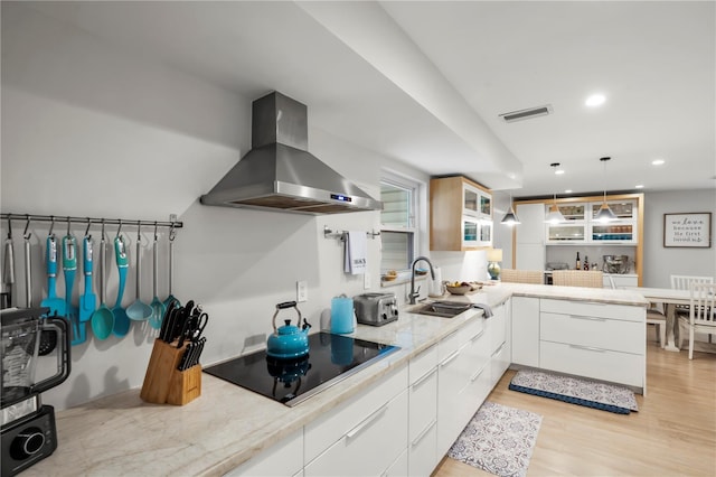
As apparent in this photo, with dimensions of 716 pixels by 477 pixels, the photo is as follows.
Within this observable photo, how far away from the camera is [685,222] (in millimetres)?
6066

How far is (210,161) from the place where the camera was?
1500mm

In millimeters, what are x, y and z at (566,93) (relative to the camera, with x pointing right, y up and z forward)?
(1389, 964, 2285)

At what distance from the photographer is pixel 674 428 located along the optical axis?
2463 mm

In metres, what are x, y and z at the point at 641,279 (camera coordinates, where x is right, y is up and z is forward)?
(4.96, -0.71, 6.00)

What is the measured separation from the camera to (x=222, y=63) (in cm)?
134

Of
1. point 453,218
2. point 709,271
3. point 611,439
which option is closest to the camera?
point 611,439

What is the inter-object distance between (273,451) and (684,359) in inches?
192

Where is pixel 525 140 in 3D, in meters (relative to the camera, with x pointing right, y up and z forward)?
(1.60, 0.94, 3.29)

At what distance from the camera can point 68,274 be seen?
1.06m

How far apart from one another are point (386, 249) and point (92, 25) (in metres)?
2.45

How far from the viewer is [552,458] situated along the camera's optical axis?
2.13m

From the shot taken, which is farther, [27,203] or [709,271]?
[709,271]

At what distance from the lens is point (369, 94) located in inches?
63.2

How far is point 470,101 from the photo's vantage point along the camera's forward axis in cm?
242

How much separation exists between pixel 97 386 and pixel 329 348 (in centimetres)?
92

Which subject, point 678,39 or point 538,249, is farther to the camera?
point 538,249

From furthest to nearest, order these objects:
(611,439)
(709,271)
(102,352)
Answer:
1. (709,271)
2. (611,439)
3. (102,352)

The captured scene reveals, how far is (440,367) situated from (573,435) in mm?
1297

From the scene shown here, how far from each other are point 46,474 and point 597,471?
2590mm

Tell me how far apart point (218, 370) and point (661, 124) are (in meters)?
3.72

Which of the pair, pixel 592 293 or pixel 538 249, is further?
pixel 538 249

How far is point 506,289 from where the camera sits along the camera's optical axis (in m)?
3.79
